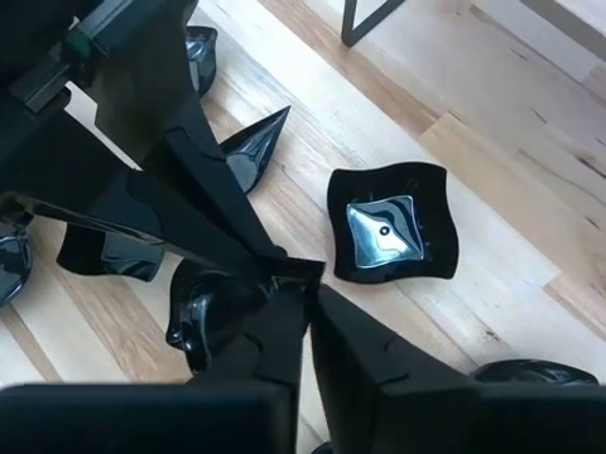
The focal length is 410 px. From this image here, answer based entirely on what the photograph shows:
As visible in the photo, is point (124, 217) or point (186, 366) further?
point (186, 366)

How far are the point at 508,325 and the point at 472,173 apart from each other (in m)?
0.122

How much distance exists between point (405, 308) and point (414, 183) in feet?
0.317

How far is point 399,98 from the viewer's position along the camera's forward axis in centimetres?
36.2

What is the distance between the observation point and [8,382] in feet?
1.047

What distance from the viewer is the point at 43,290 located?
0.336m

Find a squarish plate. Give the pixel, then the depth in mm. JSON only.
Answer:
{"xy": [389, 238], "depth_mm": 321}

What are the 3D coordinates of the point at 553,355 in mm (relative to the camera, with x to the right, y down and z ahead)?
(183, 94, 314)

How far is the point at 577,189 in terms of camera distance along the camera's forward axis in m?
0.339

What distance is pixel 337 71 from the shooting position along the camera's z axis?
1.214ft

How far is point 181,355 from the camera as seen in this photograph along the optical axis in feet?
1.054

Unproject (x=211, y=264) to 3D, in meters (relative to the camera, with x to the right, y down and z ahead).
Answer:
(-0.027, 0.011, 0.116)

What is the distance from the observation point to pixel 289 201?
0.346 metres

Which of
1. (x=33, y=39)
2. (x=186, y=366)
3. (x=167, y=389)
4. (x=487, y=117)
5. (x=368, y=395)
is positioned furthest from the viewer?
(x=487, y=117)

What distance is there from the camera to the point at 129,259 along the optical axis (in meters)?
0.318

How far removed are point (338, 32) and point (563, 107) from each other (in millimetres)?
200

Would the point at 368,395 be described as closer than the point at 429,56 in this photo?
Yes
